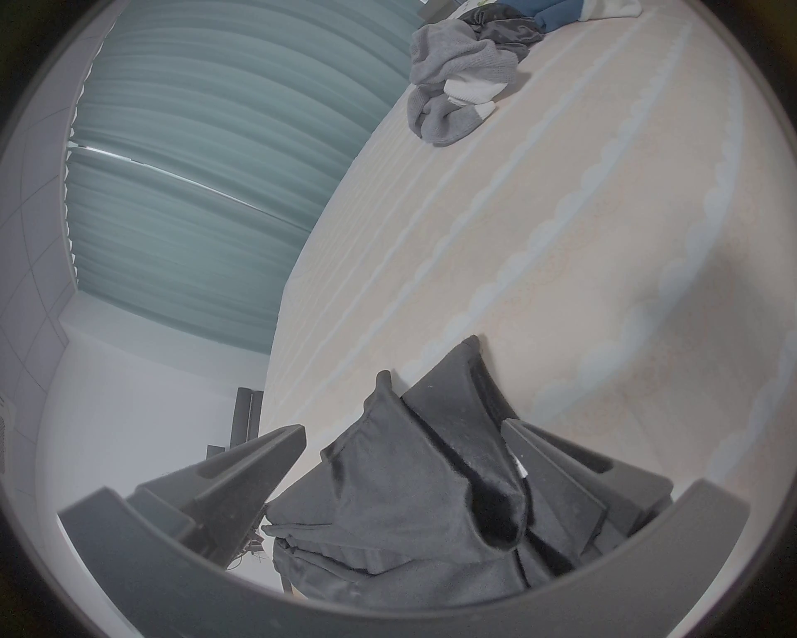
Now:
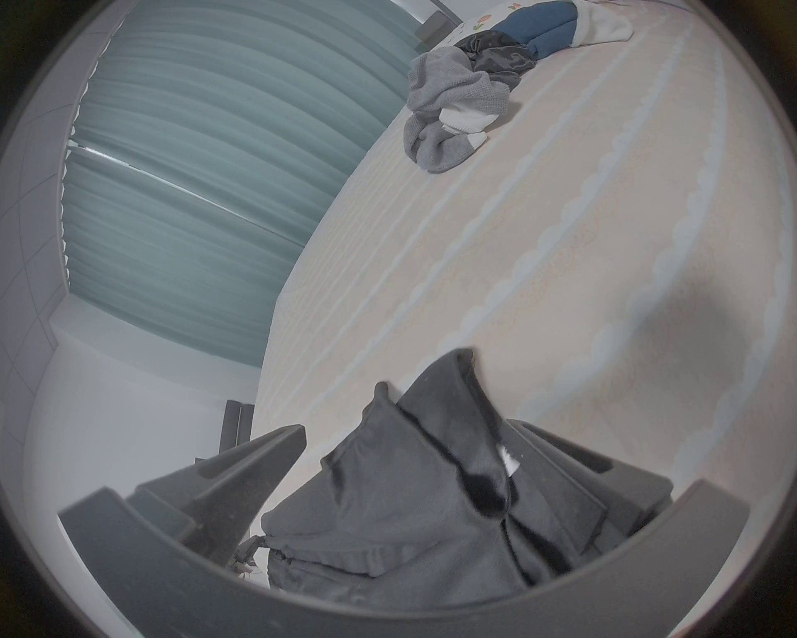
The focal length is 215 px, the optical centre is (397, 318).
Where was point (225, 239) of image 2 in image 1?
[231, 228]
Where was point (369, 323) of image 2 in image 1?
[371, 305]
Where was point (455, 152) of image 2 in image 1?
[462, 123]
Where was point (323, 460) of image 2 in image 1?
[323, 452]
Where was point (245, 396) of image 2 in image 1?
[255, 382]
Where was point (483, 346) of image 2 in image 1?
[495, 328]
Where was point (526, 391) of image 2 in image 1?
[544, 381]
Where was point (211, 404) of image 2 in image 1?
[222, 392]
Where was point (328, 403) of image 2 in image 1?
[331, 389]
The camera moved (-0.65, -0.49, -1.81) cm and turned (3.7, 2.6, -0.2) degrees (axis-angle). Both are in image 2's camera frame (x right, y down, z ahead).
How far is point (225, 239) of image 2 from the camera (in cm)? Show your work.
In image 1: (231, 228)
Lens distortion: too large to triangulate
Depth ≈ 128.0 cm
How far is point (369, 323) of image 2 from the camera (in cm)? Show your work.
In image 1: (371, 305)
Lens distortion: small
With the camera's turn undone = (371, 305) rotated by (-3.7, -2.6, 0.2) degrees = (361, 319)
Parallax in x = 361 - 369 = -8 px, too small to triangulate
Depth ≈ 28.4 cm
